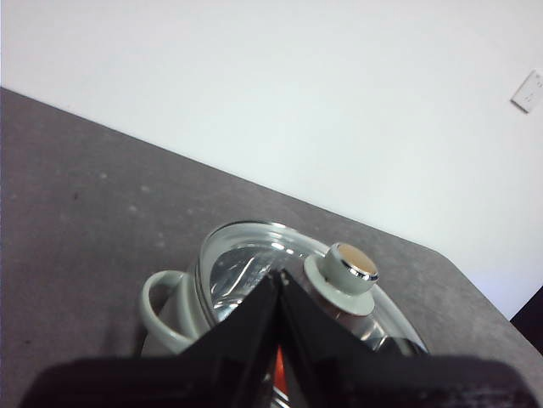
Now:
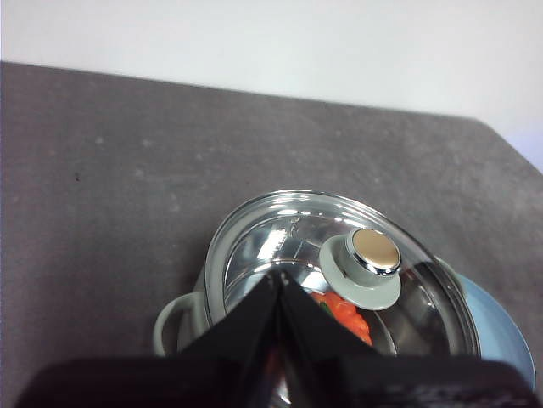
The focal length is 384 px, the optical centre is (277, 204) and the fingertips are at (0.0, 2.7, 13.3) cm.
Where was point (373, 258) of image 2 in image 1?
[355, 264]
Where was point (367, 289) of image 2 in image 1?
[346, 296]
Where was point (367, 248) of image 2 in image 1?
[350, 257]
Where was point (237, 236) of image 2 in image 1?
[223, 251]
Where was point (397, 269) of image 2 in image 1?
[375, 278]
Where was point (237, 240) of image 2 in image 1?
[223, 254]
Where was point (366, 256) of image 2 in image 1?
[349, 261]
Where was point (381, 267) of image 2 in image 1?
[361, 271]
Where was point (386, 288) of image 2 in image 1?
[362, 299]
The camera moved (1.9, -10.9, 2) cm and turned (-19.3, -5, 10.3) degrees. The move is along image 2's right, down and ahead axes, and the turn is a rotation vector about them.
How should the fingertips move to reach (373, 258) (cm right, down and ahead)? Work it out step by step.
Match in image 1: (355, 264)
Lens distortion: small
Without the rotation = (355, 264) rotated by (19.3, 5, -10.3) degrees = (390, 115)
Parallax in y = 115 - 258 = -143 px
Pixels from centre = 115 - 204 = -89 px
Depth = (focal length * move down - pixels from centre * move ahead) / parallax = (384 * (-10.9) - (-89) * 2) / (-143) = (-4185.6 - (-178)) / (-143) = -4007.6 / (-143) = 28.0 cm
Right of the camera = (x - centre x) * depth / focal length = (373 - 277) * 28.0 / 384 = 7.0 cm
Down from the camera = (y - centre y) * depth / focal length = (258 - 204) * 28.0 / 384 = 3.9 cm
From the fingertips = (right, down, depth) - fingertips = (7.0, 3.9, 28.0) - (0.0, 2.7, 13.3) = (7.0, 1.2, 14.7) cm
Between the fingers? no
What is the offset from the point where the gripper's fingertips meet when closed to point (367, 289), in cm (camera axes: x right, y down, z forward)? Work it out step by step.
Match in image 1: (346, 296)
Lens distortion: small
Without the rotation = (346, 296) rotated by (19.3, 5, -10.3) degrees = (384, 149)
Parallax in y = 149 - 289 = -140 px
Pixels from centre = 149 - 204 = -55 px
Depth = (focal length * move down - pixels from centre * move ahead) / parallax = (384 * (-10.9) - (-55) * 2) / (-140) = (-4185.6 - (-110)) / (-140) = -4075.6 / (-140) = 29.1 cm
Right of the camera = (x - centre x) * depth / focal length = (367 - 277) * 29.1 / 384 = 6.8 cm
Down from the camera = (y - centre y) * depth / focal length = (289 - 204) * 29.1 / 384 = 6.4 cm
From the fingertips = (right, down, depth) - fingertips = (6.8, 6.4, 29.1) - (0.0, 2.7, 13.3) = (6.8, 3.7, 15.8) cm
Between the fingers? no
